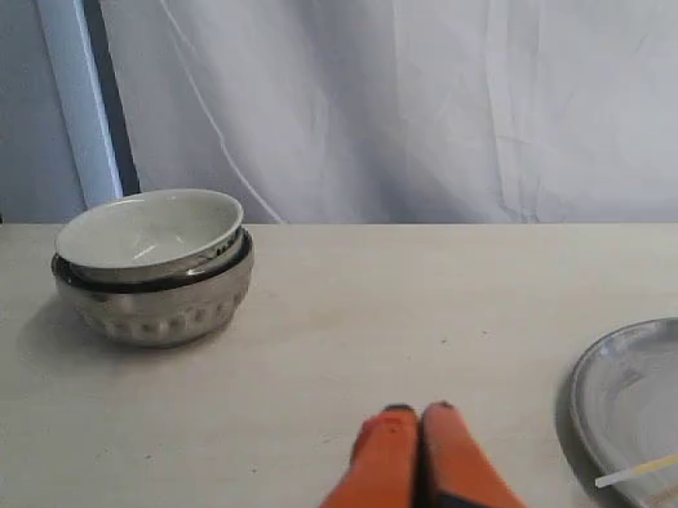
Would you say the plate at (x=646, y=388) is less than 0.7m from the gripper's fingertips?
Yes.
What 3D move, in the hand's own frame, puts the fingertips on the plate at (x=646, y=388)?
Right: 0.164m; down: 0.158m; forward: 0.295m.
